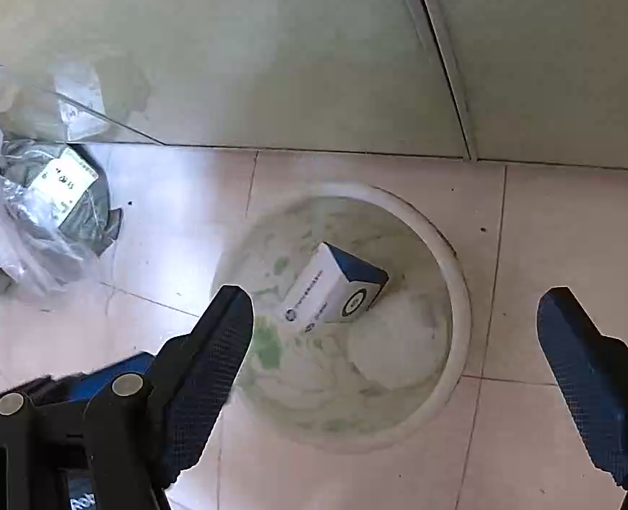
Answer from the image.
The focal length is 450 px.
The surface at (581, 495) sits 34.9 centimetres from the camera.
Comparing the surface at (357, 368) and the surface at (208, 387), the smaller distance from the camera belongs to the surface at (208, 387).
A straight line from the surface at (581, 495) to the surface at (204, 467) would be 44.8 centimetres long.
A string stretched from the surface at (357, 368) to the surface at (208, 387) would measure 28.9 centimetres.
The z-distance from the camera to the surface at (204, 467) is 53.5 centimetres.
